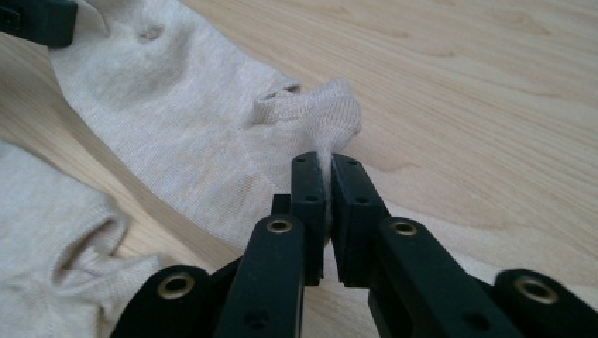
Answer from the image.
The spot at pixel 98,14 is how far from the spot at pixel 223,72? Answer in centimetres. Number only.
6.8
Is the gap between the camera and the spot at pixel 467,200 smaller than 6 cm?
No
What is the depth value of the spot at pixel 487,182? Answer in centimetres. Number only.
14.7
